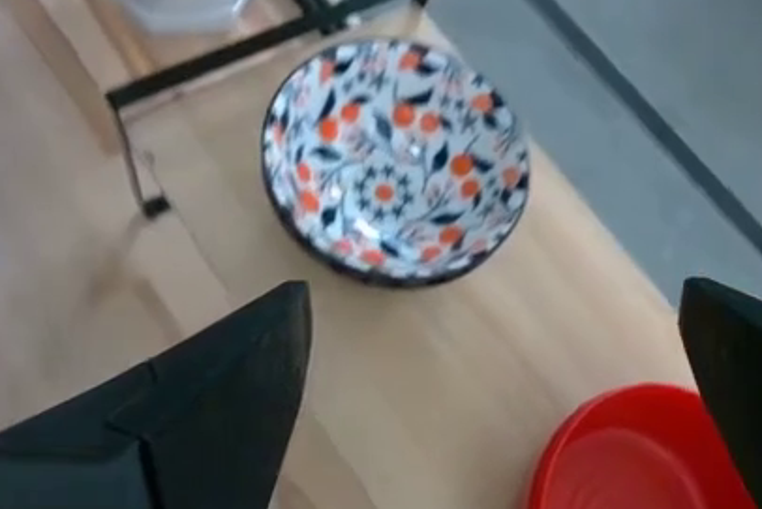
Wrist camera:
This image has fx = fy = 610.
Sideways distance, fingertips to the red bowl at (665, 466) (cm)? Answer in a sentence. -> The lateral shift required before the jaws line up with the red bowl at (665, 466) is 9.1 cm right.
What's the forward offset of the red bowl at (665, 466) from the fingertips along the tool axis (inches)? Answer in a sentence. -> Looking down the gripper's axis, the fingertips are behind the red bowl at (665, 466) by 5.4 in.
